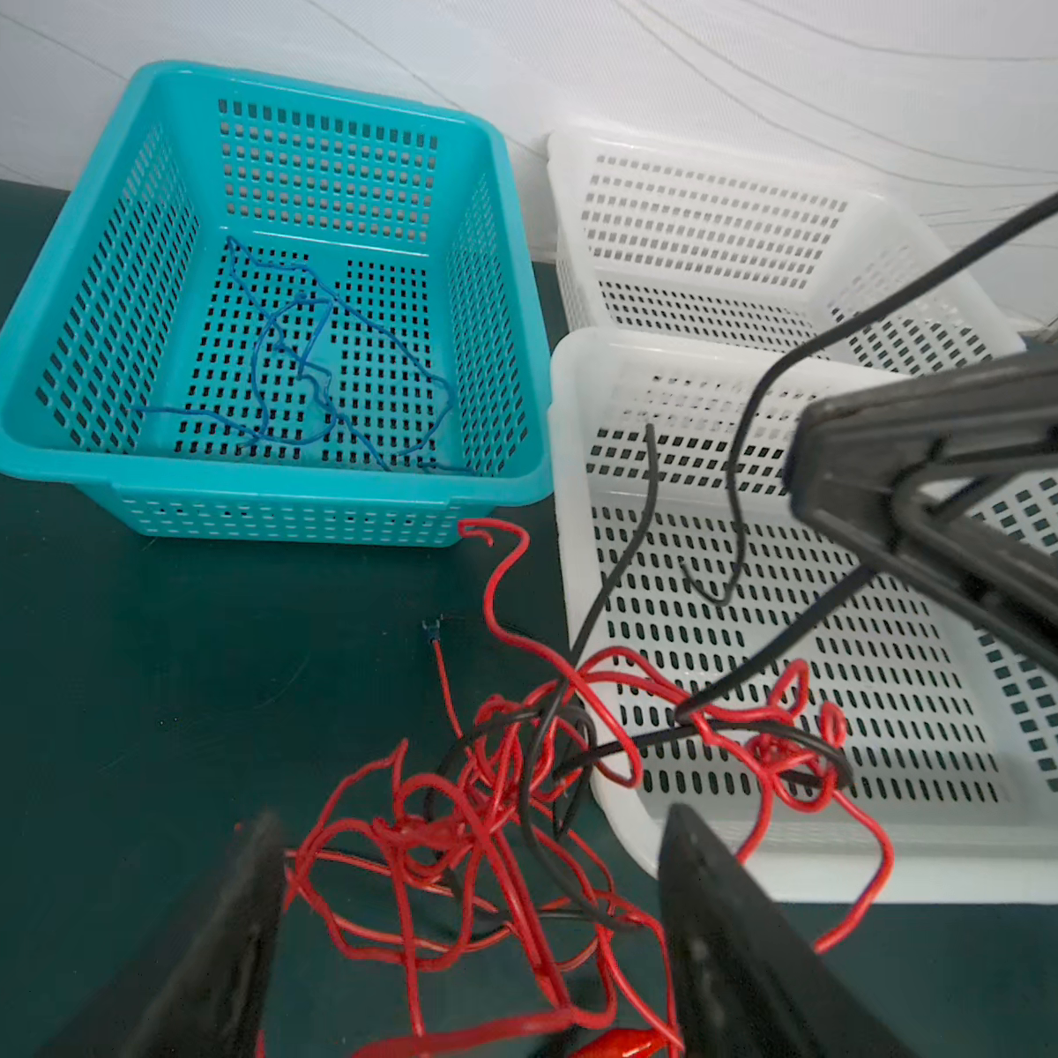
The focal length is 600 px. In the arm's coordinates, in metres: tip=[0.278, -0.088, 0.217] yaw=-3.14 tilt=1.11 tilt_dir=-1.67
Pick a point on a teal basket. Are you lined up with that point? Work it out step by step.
Teal basket: pixel (270, 361)
Spot straight below the gripper: (368, 936)
Error right in the image ≈ -0.099 m
Error up in the image ≈ 0.324 m
Image right, in the arm's axes = (cos(yaw), sin(yaw)) = (cos(-3.14), sin(-3.14)) = (-1.000, -0.002)
Image up, in the arm's axes = (-sin(yaw), cos(yaw)) = (0.002, -1.000)
Move = error right * image right + error up * image up = -0.099 * (-1.000, -0.002) + 0.324 * (0.002, -1.000) = (0.100, -0.324) m
New position = tip + move = (0.278, -0.088) + (0.100, -0.324) = (0.378, -0.412) m
Length of the move = sqrt(0.100^2 + (-0.324)^2) = 0.339 m
Lined up (within 0.02 m)? 0.339 >= 0.02, so no
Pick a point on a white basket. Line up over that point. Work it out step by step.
White basket: pixel (1028, 802)
Spot straight below the gripper: (368, 936)
Error right in the image ≈ 0.375 m
Error up in the image ≈ 0.059 m
Image right, in the arm's axes = (cos(yaw), sin(yaw)) = (cos(-3.14), sin(-3.14)) = (-1.000, -0.002)
Image up, in the arm's axes = (-sin(yaw), cos(yaw)) = (0.002, -1.000)
Move = error right * image right + error up * image up = 0.375 * (-1.000, -0.002) + 0.059 * (0.002, -1.000) = (-0.375, -0.060) m
New position = tip + move = (0.278, -0.088) + (-0.375, -0.060) = (-0.097, -0.148) m
Length of the move = sqrt((-0.375)^2 + (-0.060)^2) = 0.380 m
Lined up before the move (within 0.02 m)? 0.380 >= 0.02, so no
